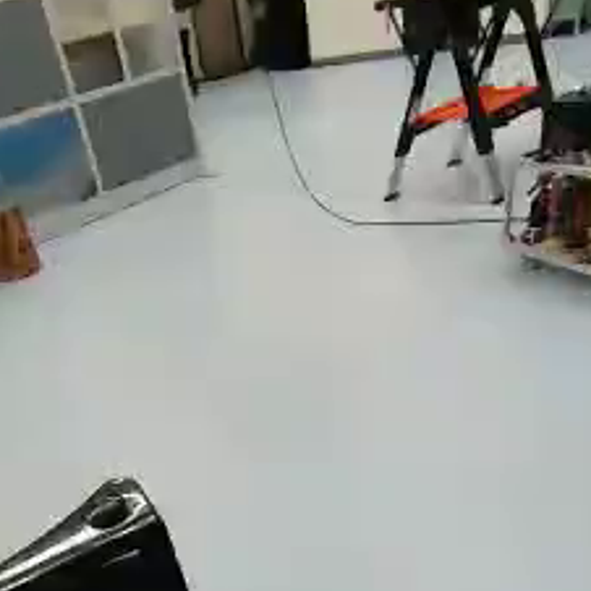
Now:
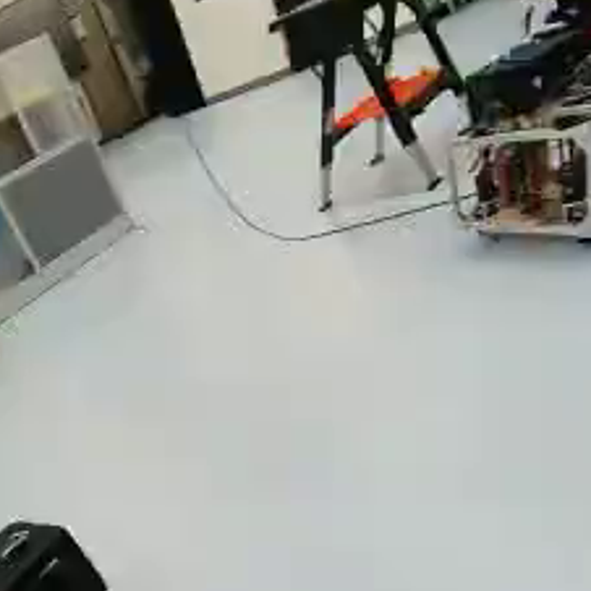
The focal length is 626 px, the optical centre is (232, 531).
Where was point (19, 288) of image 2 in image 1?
[79, 207]
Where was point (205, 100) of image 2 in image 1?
[311, 61]
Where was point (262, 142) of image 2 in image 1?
[346, 118]
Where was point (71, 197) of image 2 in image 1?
[149, 130]
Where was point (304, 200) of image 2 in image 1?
[373, 185]
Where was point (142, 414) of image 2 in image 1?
[160, 355]
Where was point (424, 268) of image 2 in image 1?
[462, 278]
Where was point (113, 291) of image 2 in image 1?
[167, 232]
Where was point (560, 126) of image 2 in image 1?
out of view
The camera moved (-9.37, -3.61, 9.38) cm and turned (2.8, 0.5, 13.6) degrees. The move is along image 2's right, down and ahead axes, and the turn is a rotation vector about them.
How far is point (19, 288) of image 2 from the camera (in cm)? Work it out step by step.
In image 1: (79, 207)
Lens distortion: small
Without the rotation = (79, 207) rotated by (-2.8, -0.5, -13.6) degrees = (10, 288)
Shift in x = 10 - 19 = -9 px, too small to triangulate
Depth ≈ 391.6 cm
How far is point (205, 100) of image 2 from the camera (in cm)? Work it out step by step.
In image 1: (311, 61)
Lens distortion: small
Without the rotation = (311, 61) rotated by (-2.8, -0.5, -13.6) degrees = (198, 103)
Shift in x = 198 - 205 = -7 px, too small to triangulate
Depth ≈ 773.7 cm
